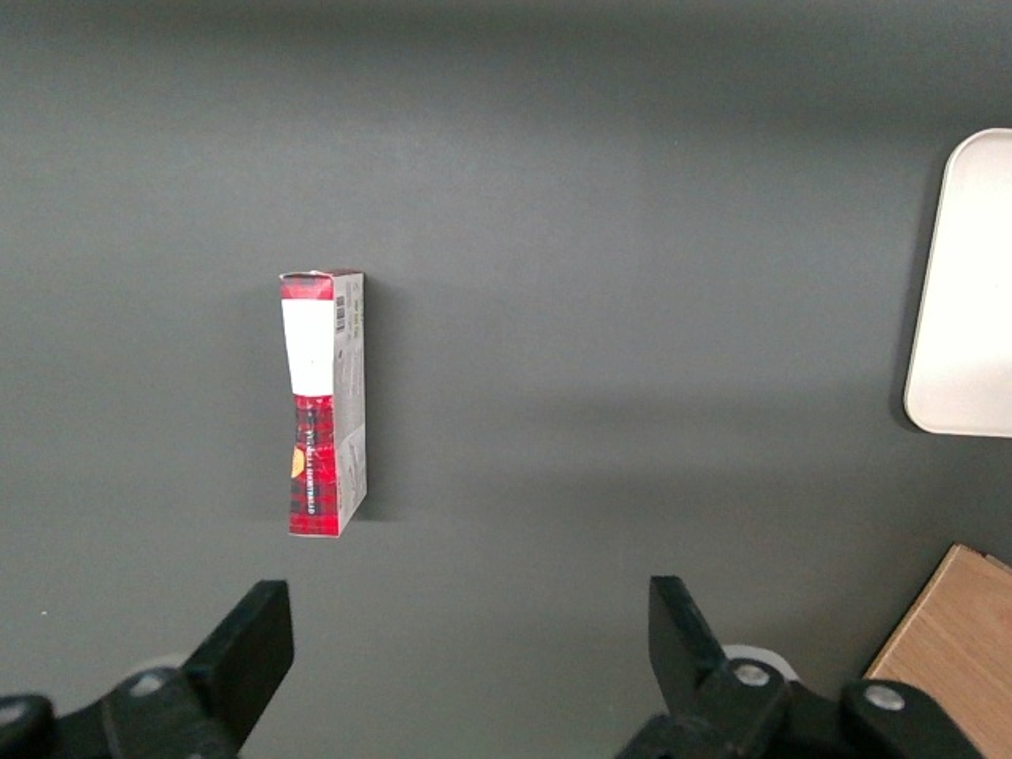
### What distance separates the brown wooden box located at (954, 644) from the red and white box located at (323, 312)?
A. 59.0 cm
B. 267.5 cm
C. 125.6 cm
A

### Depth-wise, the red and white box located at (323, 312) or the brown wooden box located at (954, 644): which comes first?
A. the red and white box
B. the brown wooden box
A

